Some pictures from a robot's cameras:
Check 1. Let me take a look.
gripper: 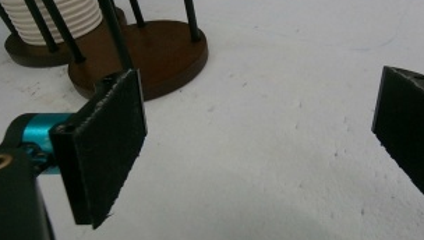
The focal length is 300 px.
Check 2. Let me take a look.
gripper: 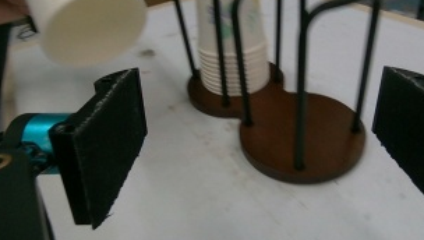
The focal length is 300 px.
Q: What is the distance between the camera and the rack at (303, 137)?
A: roughly 205 mm
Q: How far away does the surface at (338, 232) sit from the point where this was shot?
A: roughly 194 mm
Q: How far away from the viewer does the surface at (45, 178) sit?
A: roughly 268 mm
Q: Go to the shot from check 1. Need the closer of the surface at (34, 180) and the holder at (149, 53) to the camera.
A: the surface at (34, 180)
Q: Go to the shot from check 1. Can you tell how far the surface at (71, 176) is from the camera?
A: roughly 73 mm
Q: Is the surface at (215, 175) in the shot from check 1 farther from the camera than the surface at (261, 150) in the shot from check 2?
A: nope
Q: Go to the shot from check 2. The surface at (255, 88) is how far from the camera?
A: roughly 307 mm
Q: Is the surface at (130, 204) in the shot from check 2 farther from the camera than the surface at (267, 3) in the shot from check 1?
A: nope
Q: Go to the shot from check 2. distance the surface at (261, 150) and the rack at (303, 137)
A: roughly 47 mm
